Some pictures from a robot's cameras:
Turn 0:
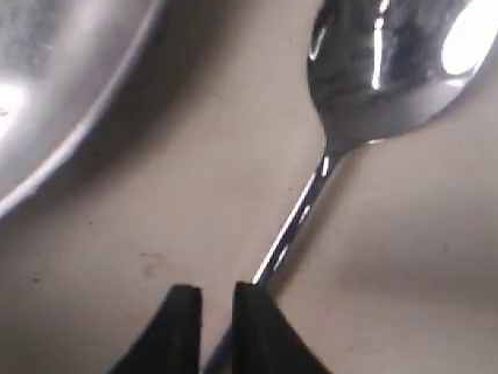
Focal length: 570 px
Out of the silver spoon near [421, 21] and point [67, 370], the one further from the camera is point [67, 370].
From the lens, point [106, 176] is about 0.15 m away.
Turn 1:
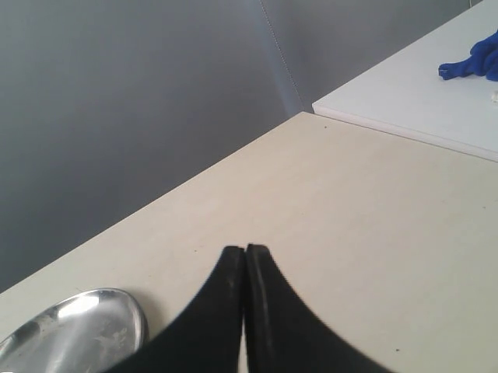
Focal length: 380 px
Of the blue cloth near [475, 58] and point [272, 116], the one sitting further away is point [272, 116].
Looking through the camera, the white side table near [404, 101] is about 0.62 m away.
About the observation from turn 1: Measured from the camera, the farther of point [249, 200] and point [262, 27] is point [262, 27].
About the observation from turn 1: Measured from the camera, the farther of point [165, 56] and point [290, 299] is point [165, 56].
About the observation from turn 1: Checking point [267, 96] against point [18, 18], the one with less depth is point [18, 18].
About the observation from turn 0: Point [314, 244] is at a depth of 0.15 m.
